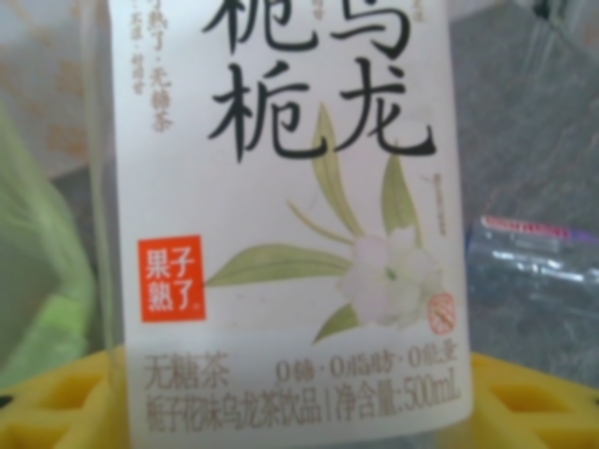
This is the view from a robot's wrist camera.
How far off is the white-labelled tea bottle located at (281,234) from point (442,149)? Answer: 0.030 m.
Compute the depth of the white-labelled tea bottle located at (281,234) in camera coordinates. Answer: 0.059 m.
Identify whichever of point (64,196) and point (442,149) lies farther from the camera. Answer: Point (64,196).
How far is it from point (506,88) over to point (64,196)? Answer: 0.538 m.
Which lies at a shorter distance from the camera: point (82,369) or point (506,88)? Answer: Point (82,369).
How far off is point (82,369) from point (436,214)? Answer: 0.074 m.
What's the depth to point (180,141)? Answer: 0.060 m.
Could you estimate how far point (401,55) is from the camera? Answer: 0.060 m.
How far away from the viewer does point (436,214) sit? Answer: 0.060 m.
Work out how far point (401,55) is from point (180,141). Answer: 0.039 m.
